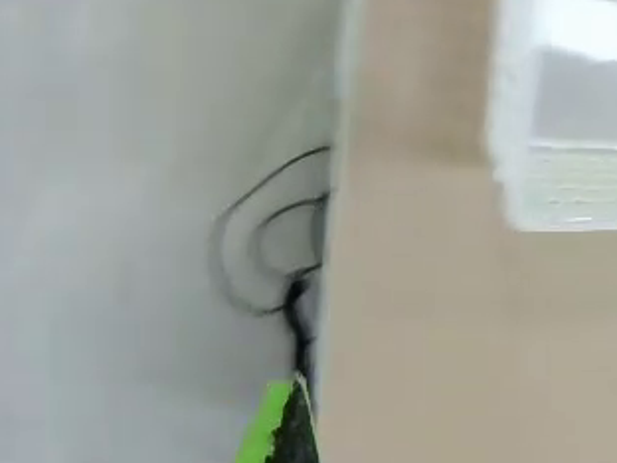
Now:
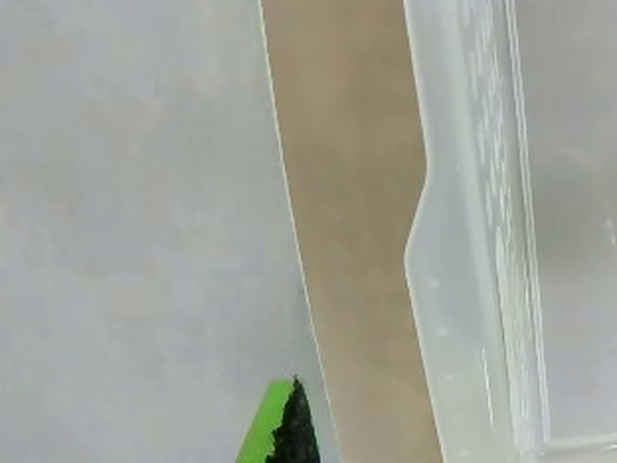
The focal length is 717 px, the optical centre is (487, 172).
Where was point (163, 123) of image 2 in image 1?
[27, 84]
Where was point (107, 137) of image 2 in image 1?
out of view
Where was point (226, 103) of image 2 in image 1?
[92, 73]
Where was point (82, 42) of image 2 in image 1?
out of view
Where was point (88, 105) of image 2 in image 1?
out of view
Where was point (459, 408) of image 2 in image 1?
out of view
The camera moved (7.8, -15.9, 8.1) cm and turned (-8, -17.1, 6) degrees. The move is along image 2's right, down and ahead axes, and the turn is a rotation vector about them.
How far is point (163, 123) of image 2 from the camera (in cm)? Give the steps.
In image 1: (27, 84)
Lens distortion: too large to triangulate
Depth by eye: about 110.9 cm
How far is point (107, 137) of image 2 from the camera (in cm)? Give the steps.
In image 1: out of view, so can't triangulate
Depth by eye: about 112.1 cm
